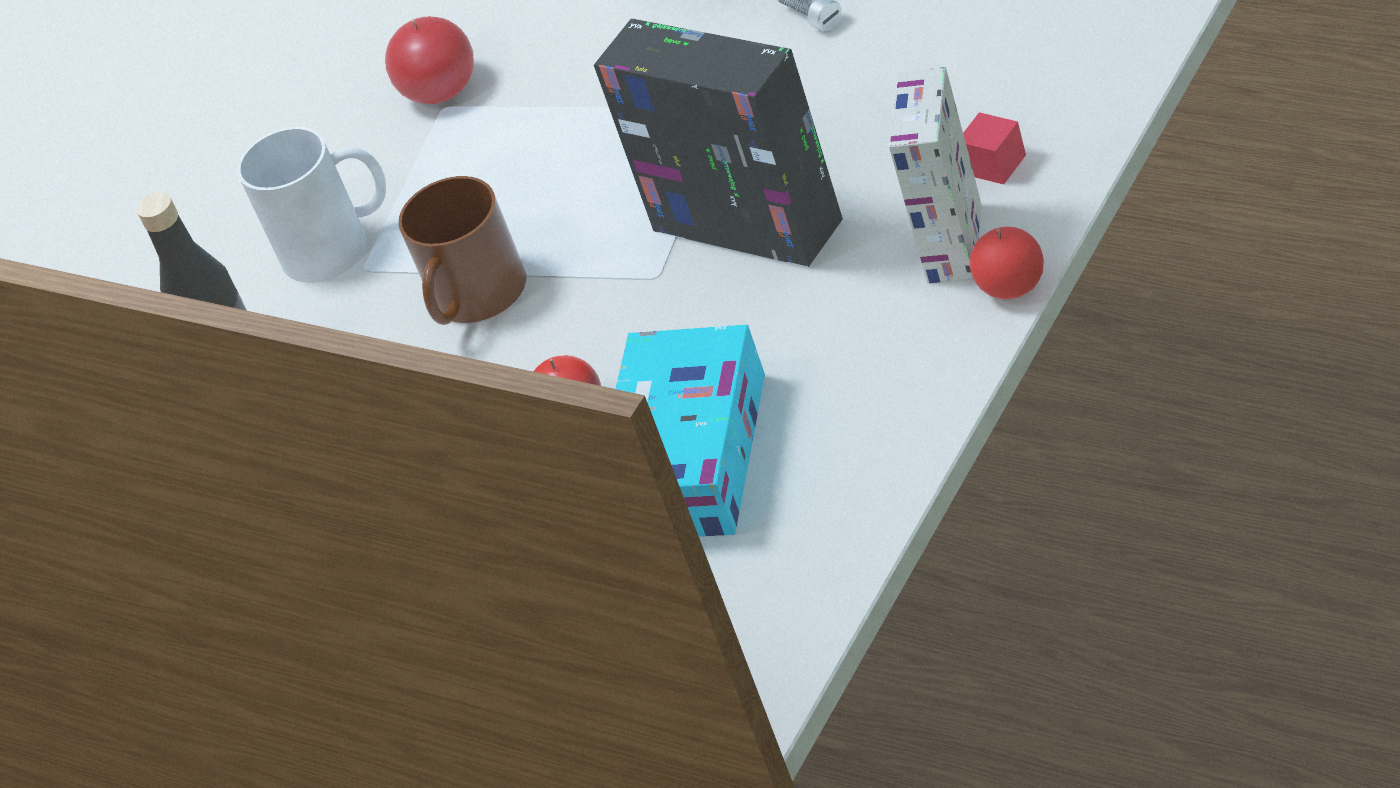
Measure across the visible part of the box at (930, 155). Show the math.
Actual size: about 17.9 cm
Edges: (908, 71), (962, 279)
Size in pixels = sqrt((962 - 908)^2 + (279 - 71)^2) = 215 px
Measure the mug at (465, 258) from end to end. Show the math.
Actual size: about 12.7 cm
Edges: (439, 180), (485, 318)
Size in pixels = sqrt((485 - 439)^2 + (318 - 180)^2) = 145 px
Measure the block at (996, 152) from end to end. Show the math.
Actual size: about 6.1 cm
Edges: (987, 114), (1004, 183)
Size in pixels = sqrt((1004 - 987)^2 + (183 - 114)^2) = 71 px
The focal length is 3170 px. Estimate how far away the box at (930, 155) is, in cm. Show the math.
Distance = focal length * actual size / size in pixels = 3170 * 17.9 / 215 = 263.9 cm
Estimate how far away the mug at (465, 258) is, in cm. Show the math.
Distance = focal length * actual size / size in pixels = 3170 * 12.7 / 145 = 277.6 cm
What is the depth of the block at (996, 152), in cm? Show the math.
Distance = focal length * actual size / size in pixels = 3170 * 6.1 / 71 = 272.4 cm
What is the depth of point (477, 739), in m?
2.468
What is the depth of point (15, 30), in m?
3.235
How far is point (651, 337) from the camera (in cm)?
258.5
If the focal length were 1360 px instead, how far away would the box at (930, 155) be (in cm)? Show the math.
Distance = focal length * actual size / size in pixels = 1360 * 17.9 / 215 = 113.2 cm
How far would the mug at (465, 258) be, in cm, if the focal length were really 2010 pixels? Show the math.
Distance = focal length * actual size / size in pixels = 2010 * 12.7 / 145 = 176.0 cm
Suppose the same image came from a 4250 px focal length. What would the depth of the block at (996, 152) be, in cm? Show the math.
Distance = focal length * actual size / size in pixels = 4250 * 6.1 / 71 = 365.1 cm
